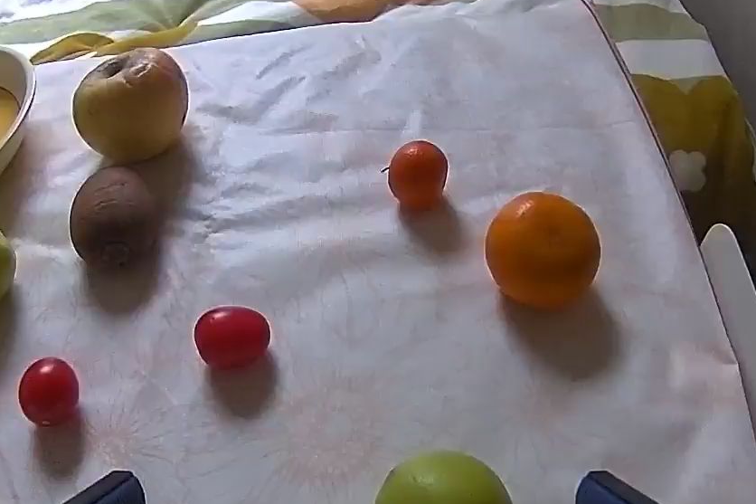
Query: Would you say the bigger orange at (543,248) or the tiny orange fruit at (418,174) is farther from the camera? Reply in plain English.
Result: Between the bigger orange at (543,248) and the tiny orange fruit at (418,174), the more distant from the lens is the tiny orange fruit.
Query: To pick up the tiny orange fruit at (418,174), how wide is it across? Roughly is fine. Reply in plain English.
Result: The tiny orange fruit at (418,174) measures 3 centimetres across.
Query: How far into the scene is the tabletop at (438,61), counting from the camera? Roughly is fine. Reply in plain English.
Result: The distance from the camera to the tabletop at (438,61) is 46 centimetres.
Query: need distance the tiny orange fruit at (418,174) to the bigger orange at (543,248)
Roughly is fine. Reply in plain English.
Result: The distance separating the tiny orange fruit at (418,174) and the bigger orange at (543,248) is roughly 9 centimetres.
